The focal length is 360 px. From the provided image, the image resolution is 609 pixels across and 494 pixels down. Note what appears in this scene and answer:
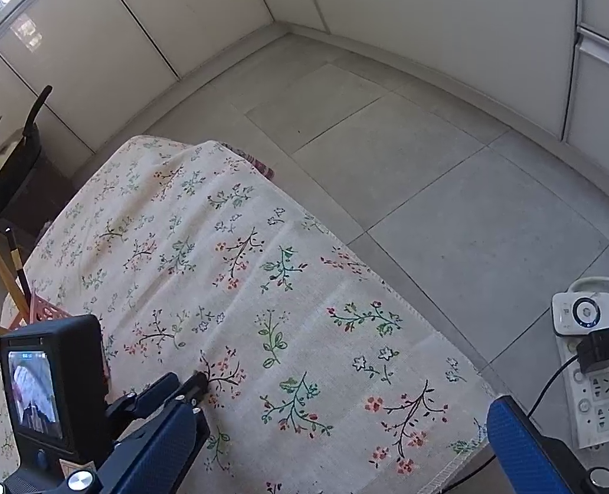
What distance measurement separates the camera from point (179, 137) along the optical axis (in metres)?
1.10

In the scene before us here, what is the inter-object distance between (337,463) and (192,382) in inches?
4.98

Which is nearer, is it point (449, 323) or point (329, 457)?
point (329, 457)

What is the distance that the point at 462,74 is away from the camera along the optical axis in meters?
0.60

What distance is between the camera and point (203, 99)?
3.929ft

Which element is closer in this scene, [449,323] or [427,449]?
[427,449]

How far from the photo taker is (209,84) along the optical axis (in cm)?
126.1

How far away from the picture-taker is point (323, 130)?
82.0 cm

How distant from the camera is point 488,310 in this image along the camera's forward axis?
466 millimetres

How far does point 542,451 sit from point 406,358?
161 mm

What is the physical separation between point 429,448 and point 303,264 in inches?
6.61

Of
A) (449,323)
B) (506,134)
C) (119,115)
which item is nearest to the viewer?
(449,323)

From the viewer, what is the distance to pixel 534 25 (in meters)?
0.36

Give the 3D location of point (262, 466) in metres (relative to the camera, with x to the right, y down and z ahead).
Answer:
(-0.033, 0.150, 0.219)

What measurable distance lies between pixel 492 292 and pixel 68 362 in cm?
51.4

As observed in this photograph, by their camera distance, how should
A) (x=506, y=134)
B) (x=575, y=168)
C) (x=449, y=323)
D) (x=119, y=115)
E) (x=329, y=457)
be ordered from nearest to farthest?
(x=329, y=457) → (x=449, y=323) → (x=575, y=168) → (x=506, y=134) → (x=119, y=115)

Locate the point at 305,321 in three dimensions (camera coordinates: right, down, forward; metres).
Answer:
(0.001, 0.055, 0.265)

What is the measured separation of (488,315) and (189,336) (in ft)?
1.30

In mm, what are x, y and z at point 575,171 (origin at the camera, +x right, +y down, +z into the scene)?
(484, -160, 521)

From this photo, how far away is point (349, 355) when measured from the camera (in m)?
0.24

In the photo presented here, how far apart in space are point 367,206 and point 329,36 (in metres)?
0.69

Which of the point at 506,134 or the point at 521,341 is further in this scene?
the point at 506,134

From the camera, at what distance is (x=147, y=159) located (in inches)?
19.86
